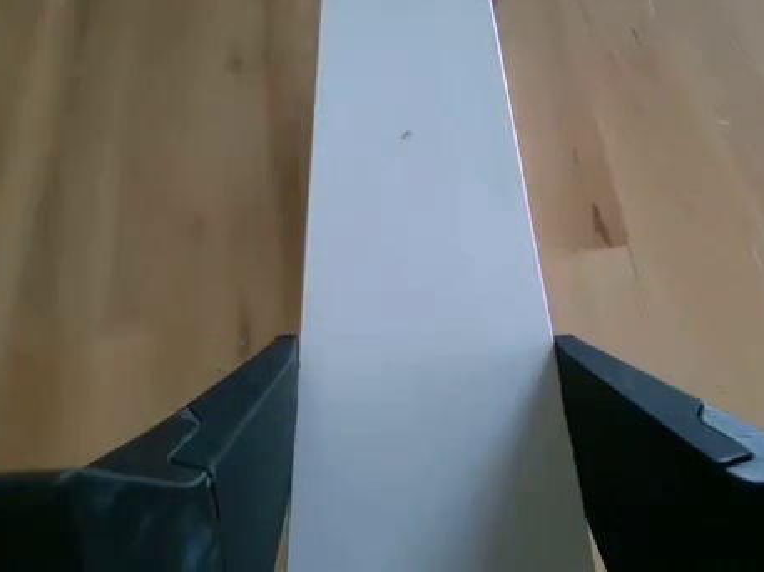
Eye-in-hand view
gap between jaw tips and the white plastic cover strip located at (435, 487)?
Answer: 25 millimeters, roughly.
